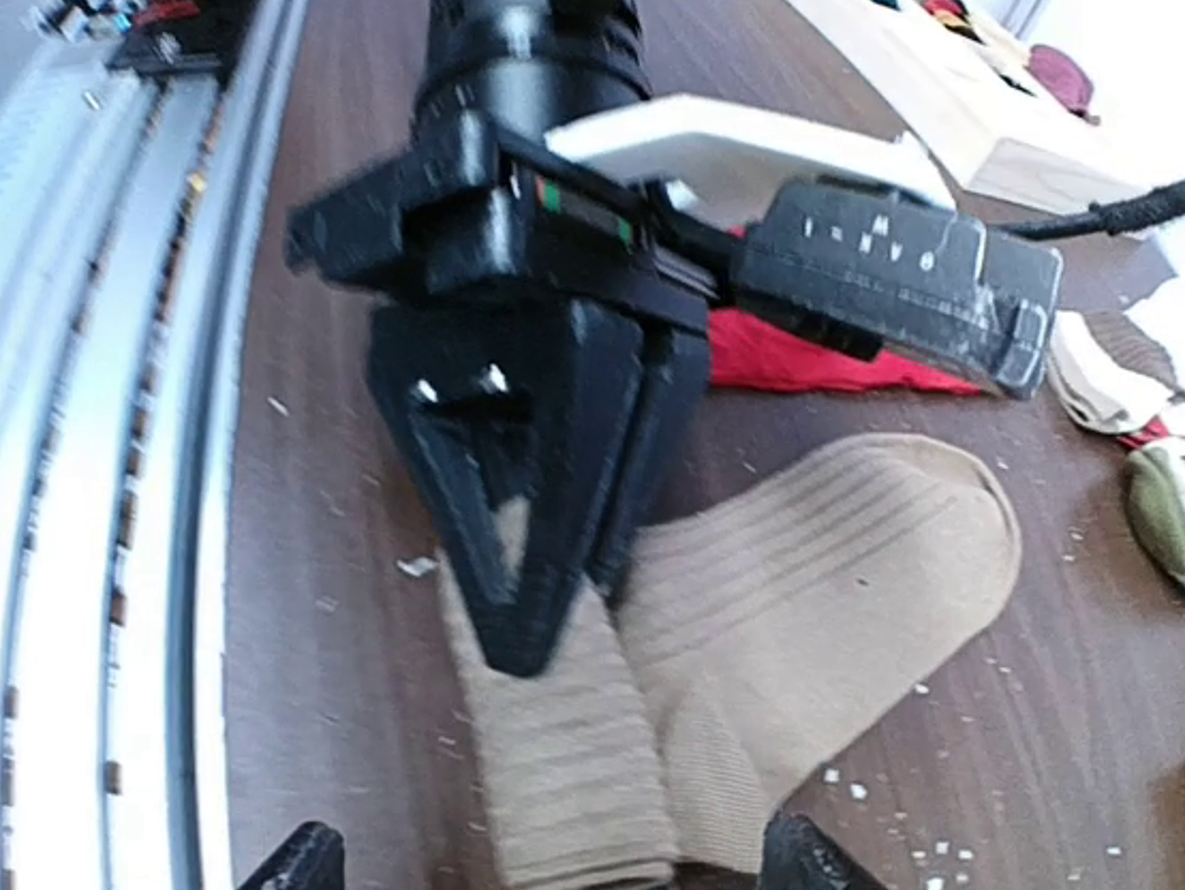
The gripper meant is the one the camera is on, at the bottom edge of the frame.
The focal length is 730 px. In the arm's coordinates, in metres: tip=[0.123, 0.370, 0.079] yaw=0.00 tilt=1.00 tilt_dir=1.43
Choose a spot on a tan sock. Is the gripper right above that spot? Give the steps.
Tan sock: pixel (792, 585)
Going straight down, the gripper lands at: (503, 871)
Error right in the image ≈ 0.088 m
Error up in the image ≈ 0.078 m
Image right, in the arm's axes = (cos(yaw), sin(yaw)) = (cos(0.00), sin(0.00)) = (1.000, 0.000)
Image up, in the arm's axes = (-sin(yaw), cos(yaw)) = (0.000, 1.000)
Move = error right · image right + error up · image up = 0.088 · (1.000, 0.000) + 0.078 · (0.000, 1.000) = (0.088, 0.078) m
Target = tip + move = (0.123, 0.370) + (0.088, 0.078) = (0.211, 0.448) m
Length of the move = √(0.088² + 0.078²) = 0.118 m
Lined up (within 0.02 m)? 0.118 ≥ 0.02, so no
